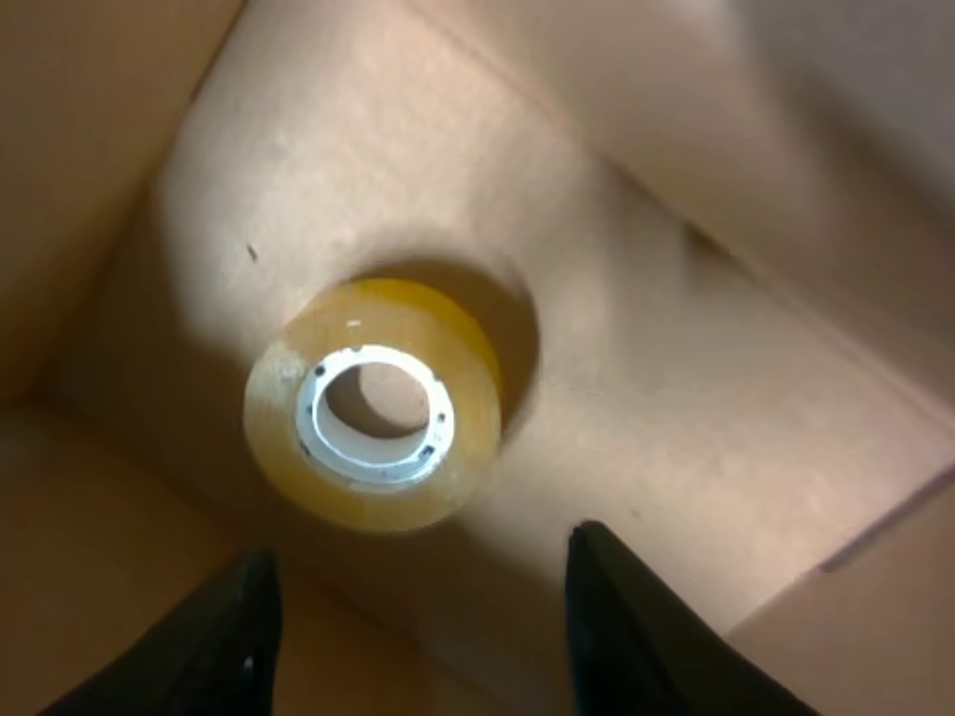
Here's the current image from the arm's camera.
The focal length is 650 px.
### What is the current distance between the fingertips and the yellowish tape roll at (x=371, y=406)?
67 millimetres

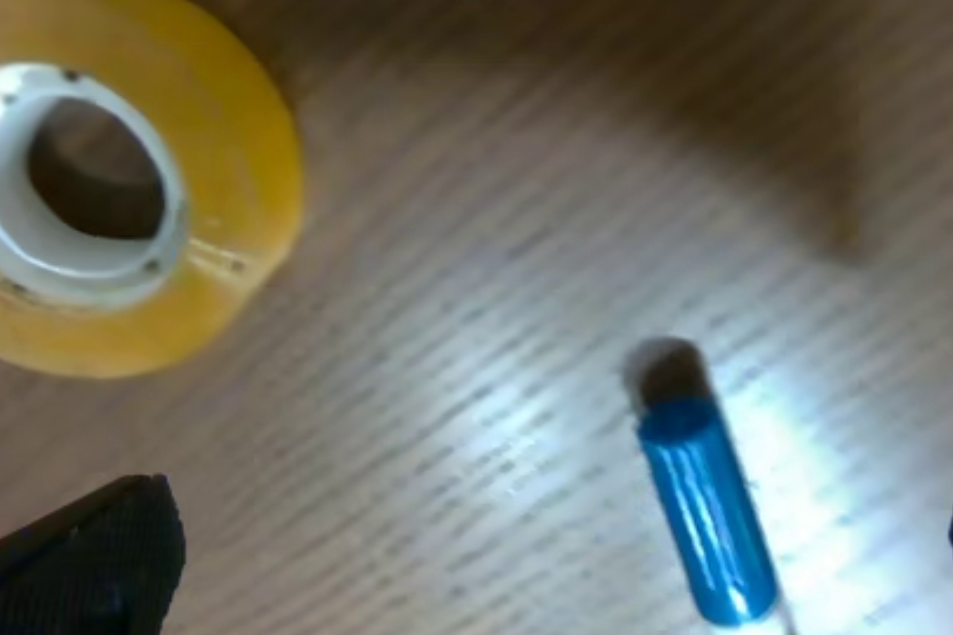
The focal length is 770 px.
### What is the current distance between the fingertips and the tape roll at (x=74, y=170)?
89 millimetres

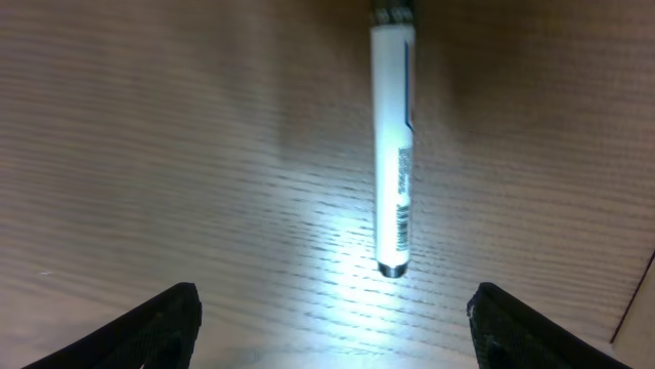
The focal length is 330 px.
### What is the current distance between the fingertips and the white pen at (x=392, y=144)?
60 millimetres

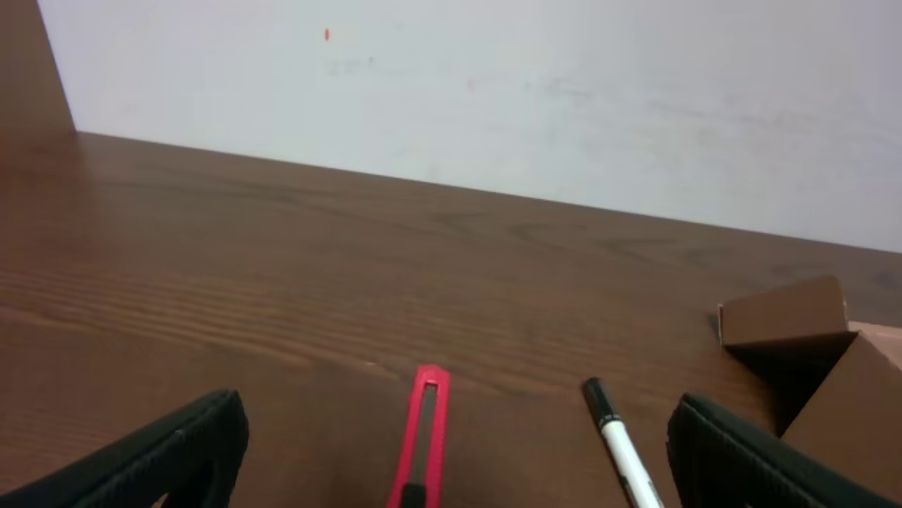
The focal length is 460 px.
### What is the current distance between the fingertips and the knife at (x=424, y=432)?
205 millimetres

